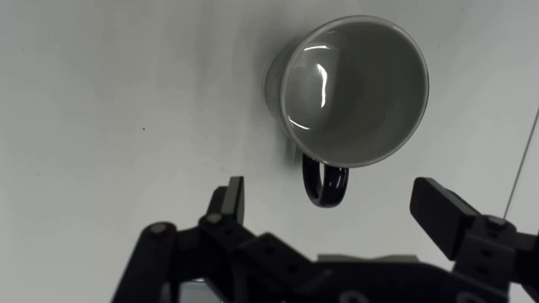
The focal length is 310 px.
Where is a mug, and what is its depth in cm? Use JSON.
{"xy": [347, 83], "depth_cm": 26.1}
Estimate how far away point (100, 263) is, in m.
0.288
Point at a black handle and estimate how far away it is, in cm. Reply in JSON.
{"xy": [326, 195], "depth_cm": 22.4}
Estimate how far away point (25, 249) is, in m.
0.278
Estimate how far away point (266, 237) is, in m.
0.100
